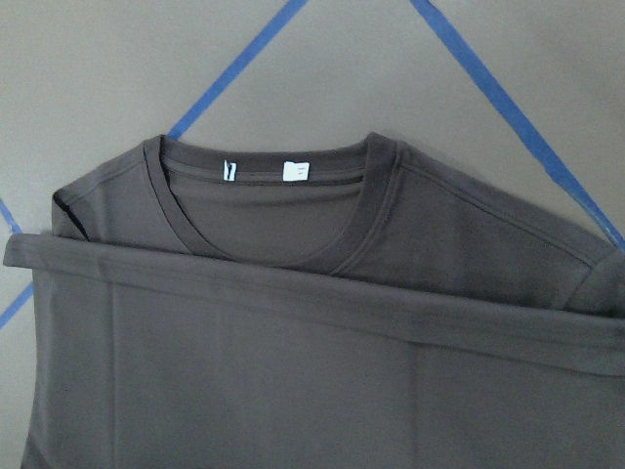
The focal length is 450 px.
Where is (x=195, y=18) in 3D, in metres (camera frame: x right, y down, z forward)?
(-0.088, -0.160, 0.335)

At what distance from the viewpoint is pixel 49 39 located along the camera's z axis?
0.39 m

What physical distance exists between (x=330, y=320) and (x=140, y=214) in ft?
0.59

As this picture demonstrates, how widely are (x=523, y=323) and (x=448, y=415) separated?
0.08 metres

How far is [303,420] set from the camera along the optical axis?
1.105 ft

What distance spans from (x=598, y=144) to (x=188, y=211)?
10.98 inches

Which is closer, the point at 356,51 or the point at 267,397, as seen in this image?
the point at 356,51

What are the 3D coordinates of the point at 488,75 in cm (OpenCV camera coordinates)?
(10.3, -9.3, 26.7)

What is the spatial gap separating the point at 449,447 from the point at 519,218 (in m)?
0.16

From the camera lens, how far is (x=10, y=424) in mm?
465

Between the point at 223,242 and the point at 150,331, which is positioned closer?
the point at 223,242

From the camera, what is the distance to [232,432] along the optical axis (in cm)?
36.1

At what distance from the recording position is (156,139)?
355 mm

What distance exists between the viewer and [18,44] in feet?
1.33

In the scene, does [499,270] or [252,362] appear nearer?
[499,270]

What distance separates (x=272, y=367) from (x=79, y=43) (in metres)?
0.31

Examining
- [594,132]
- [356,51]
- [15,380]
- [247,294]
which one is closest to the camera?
[594,132]

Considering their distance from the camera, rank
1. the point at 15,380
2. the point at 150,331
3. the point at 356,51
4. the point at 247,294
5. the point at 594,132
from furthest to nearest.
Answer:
the point at 15,380
the point at 150,331
the point at 247,294
the point at 356,51
the point at 594,132

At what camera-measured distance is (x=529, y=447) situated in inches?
11.02

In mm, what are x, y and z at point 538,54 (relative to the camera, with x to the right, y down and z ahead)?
(128, -102, 256)

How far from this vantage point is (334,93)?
303 millimetres

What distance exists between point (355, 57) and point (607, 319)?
219 millimetres

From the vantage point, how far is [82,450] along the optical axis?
0.43m
